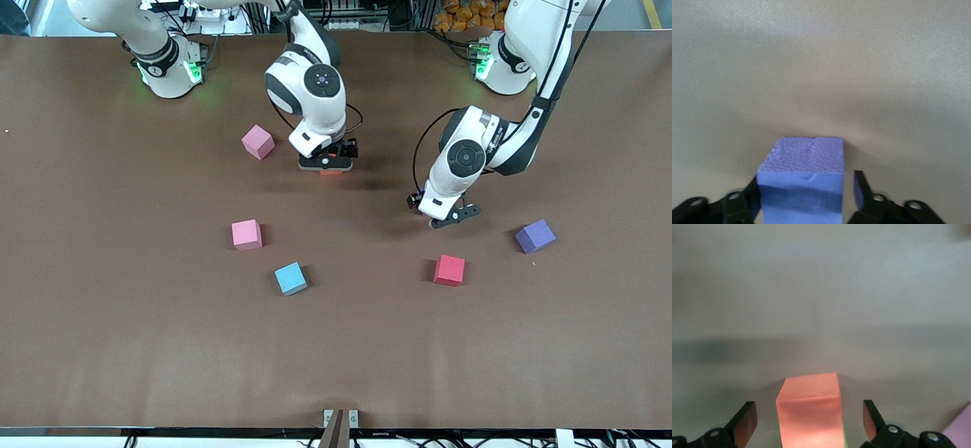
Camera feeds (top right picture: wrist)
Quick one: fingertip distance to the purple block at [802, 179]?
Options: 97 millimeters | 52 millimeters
52 millimeters
